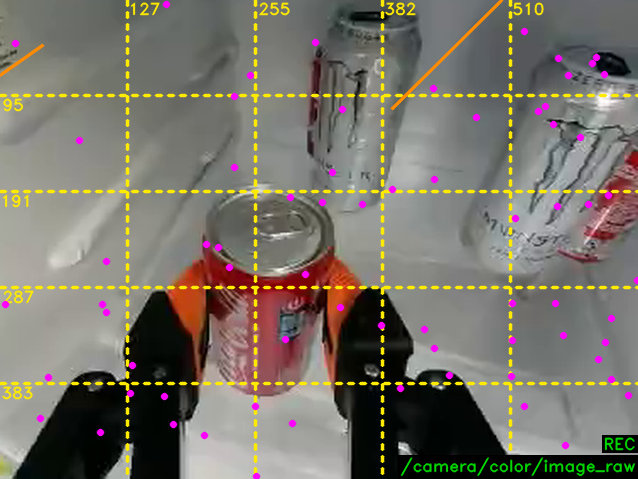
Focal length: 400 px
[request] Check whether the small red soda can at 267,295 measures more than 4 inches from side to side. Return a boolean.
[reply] False
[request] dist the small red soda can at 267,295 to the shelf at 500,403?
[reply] Approximately 14.0 inches
